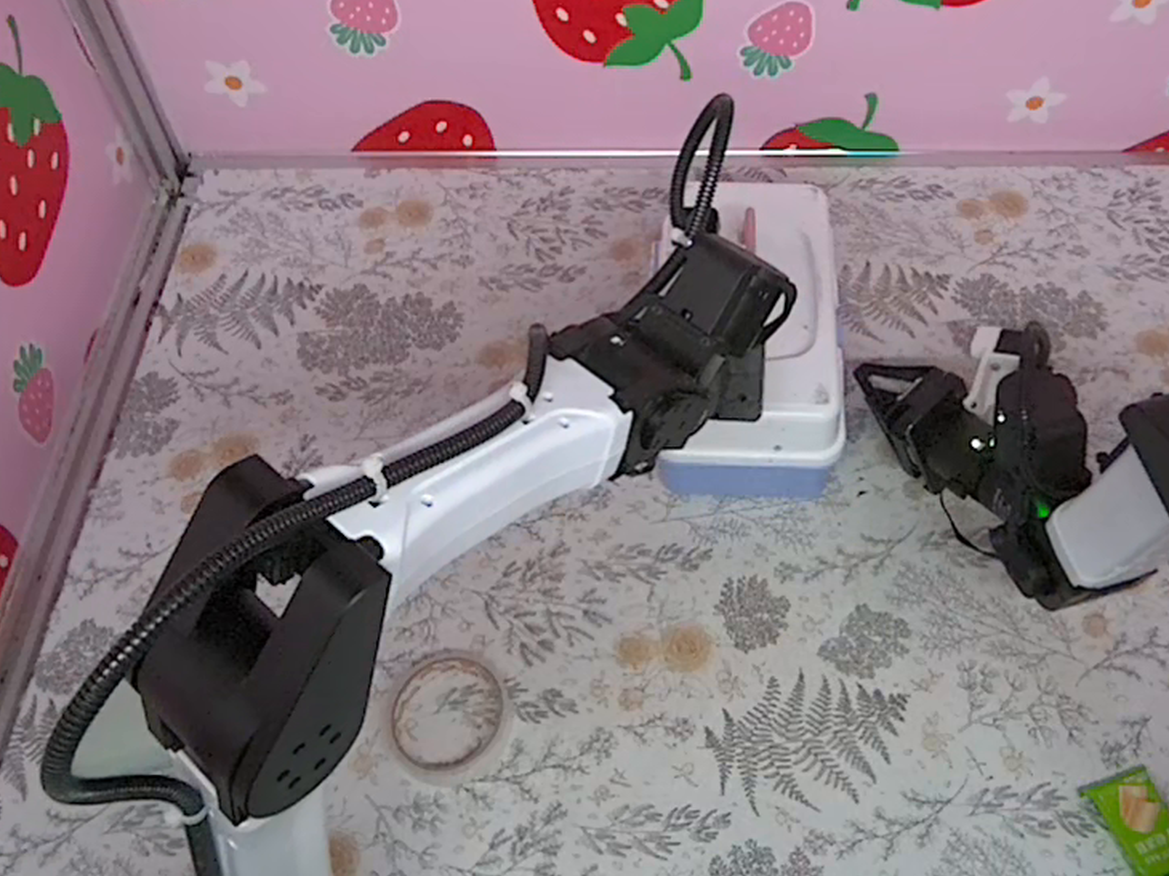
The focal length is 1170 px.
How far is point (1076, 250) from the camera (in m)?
1.169
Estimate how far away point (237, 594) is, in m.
0.510
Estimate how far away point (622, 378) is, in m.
0.633
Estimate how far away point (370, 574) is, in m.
0.474
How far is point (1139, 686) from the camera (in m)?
0.891
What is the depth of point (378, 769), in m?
0.853
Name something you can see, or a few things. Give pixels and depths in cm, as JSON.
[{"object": "green snack packet", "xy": [1152, 847], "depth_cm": 80.1}, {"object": "clear tape roll", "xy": [444, 708], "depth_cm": 88.2}]
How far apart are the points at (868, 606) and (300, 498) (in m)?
0.557
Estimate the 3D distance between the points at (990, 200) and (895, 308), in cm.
18.4
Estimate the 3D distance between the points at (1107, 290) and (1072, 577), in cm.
42.4
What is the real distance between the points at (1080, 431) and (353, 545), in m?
0.537
